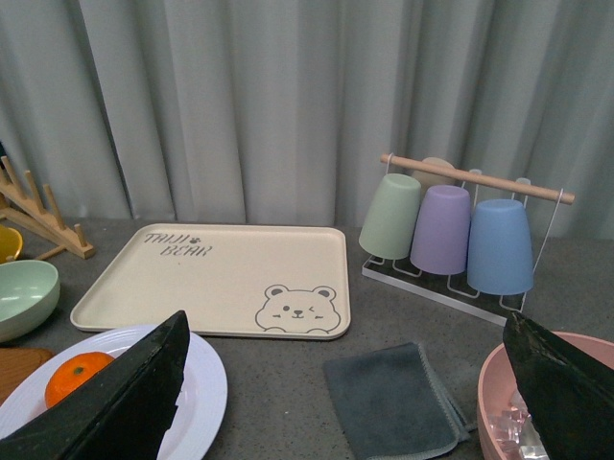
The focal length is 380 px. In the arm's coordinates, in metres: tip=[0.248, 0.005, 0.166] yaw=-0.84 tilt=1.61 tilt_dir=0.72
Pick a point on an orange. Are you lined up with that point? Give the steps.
Orange: pixel (76, 375)
Going straight down, the gripper lands: below the picture
Gap right in the picture ≈ -0.229 m
Gap up in the picture ≈ 0.176 m
Picture right, in the arm's axes = (cos(yaw), sin(yaw)) = (cos(-0.84), sin(-0.84)) = (0.667, -0.745)
Picture up, in the arm's axes = (-sin(yaw), cos(yaw)) = (0.745, 0.667)
Move = gap right × picture right + gap up × picture up = -0.229 × (0.667, -0.745) + 0.176 × (0.745, 0.667) = (-0.022, 0.288) m
New position = tip + move = (0.248, 0.005) + (-0.022, 0.288) = (0.226, 0.293) m
Length of the move = √((-0.022)² + 0.288²) = 0.289 m
Lined up (within 0.02 m)? 0.289 ≥ 0.02, so no
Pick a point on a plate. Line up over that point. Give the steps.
Plate: pixel (202, 383)
Going straight down, the gripper lands: below the picture
Gap right in the picture ≈ -0.121 m
Gap up in the picture ≈ 0.199 m
Picture right, in the arm's axes = (cos(yaw), sin(yaw)) = (cos(-0.84), sin(-0.84)) = (0.667, -0.745)
Picture up, in the arm's axes = (-sin(yaw), cos(yaw)) = (0.745, 0.667)
Move = gap right × picture right + gap up × picture up = -0.121 × (0.667, -0.745) + 0.199 × (0.745, 0.667) = (0.068, 0.223) m
New position = tip + move = (0.248, 0.005) + (0.068, 0.223) = (0.316, 0.228) m
Length of the move = √(0.068² + 0.223²) = 0.233 m
Lined up before moving (within 0.02 m)? 0.233 ≥ 0.02, so no
